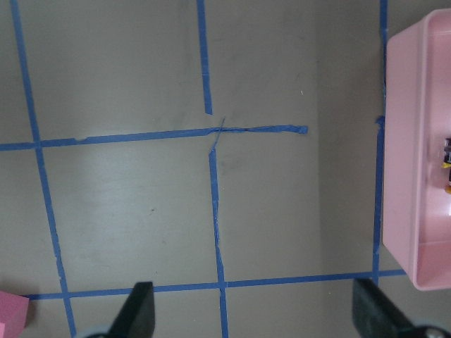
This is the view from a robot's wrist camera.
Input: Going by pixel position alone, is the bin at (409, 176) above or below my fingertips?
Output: above
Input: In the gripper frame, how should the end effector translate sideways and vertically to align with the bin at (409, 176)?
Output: right 20.2cm, up 2.7cm
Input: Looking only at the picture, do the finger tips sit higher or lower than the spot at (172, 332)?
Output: higher
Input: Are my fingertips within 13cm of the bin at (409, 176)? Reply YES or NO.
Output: NO
